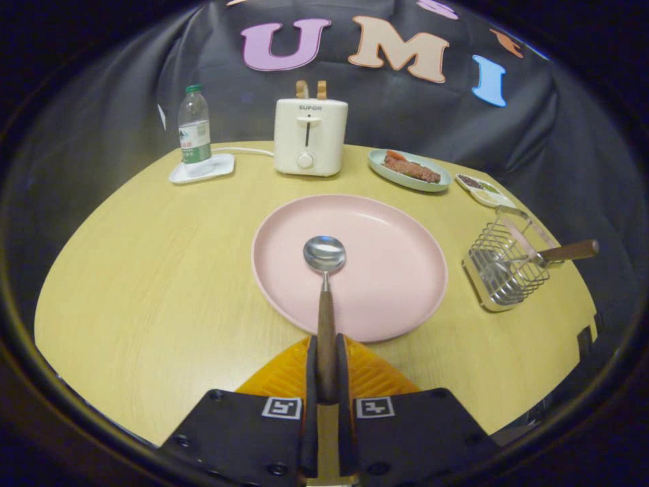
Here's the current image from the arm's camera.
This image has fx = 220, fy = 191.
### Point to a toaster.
(309, 136)

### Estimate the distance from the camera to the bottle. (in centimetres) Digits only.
30.1

